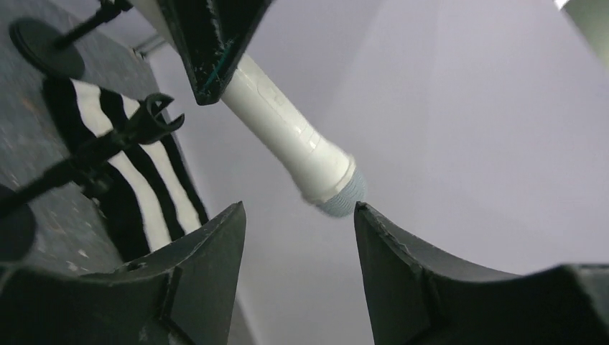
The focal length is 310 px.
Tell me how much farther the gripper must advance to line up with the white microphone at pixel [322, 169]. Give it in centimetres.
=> 5.6 cm forward.
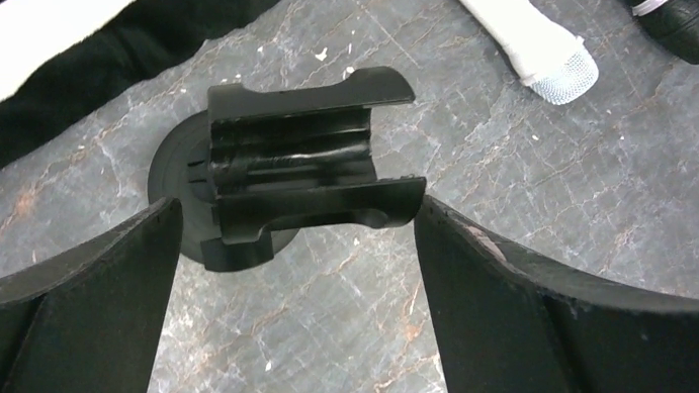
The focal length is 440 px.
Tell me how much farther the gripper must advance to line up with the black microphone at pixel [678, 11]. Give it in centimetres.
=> 21.6 cm forward.
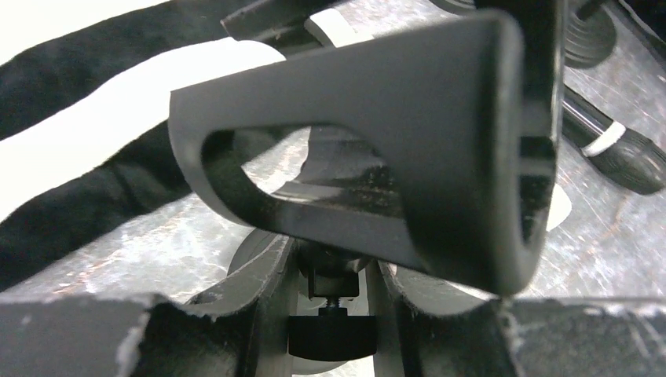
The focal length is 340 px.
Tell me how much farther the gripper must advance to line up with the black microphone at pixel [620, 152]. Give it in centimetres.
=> 13.9 cm forward.
